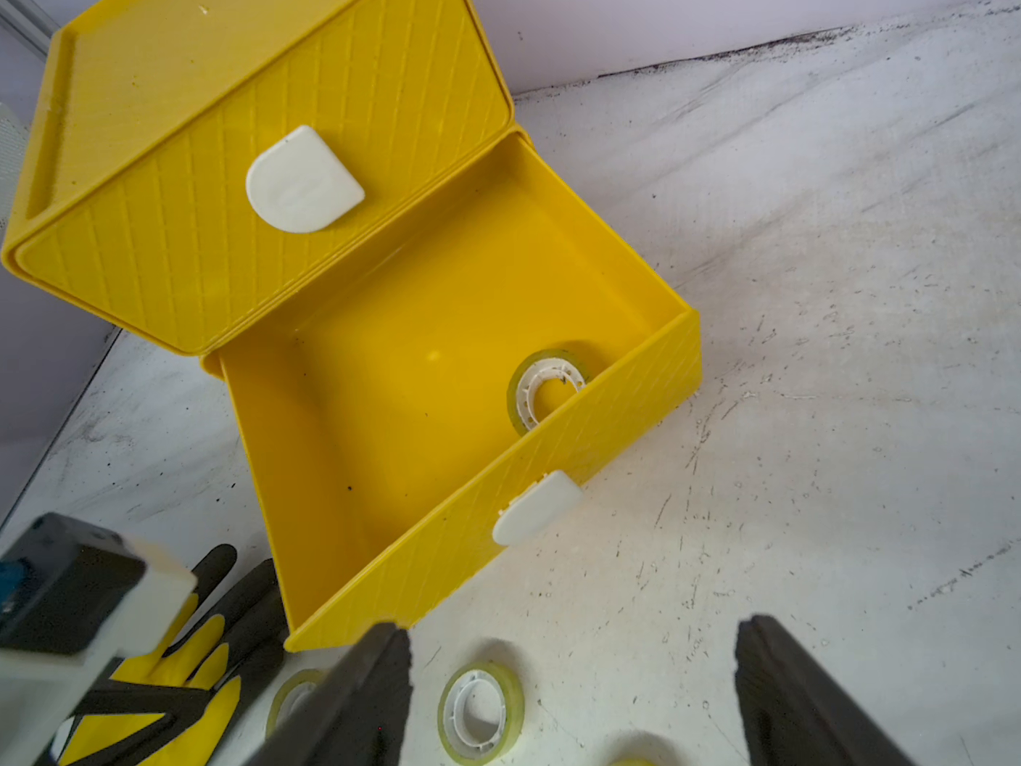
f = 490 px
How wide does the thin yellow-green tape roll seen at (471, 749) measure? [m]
It measures about 0.046 metres.
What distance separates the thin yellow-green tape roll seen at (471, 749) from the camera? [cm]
The camera is 24.9 centimetres from the thin yellow-green tape roll seen at (471, 749).
